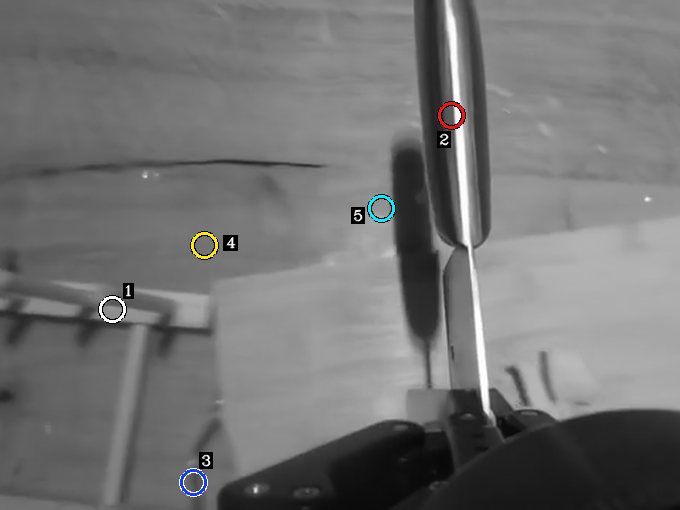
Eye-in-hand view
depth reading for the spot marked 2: 19.7cm.
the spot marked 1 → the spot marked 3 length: 10.7cm.
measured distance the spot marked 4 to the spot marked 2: 22.9cm.
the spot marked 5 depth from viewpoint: 38.8cm.
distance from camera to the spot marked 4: 39.0cm.
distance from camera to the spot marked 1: 36.8cm.
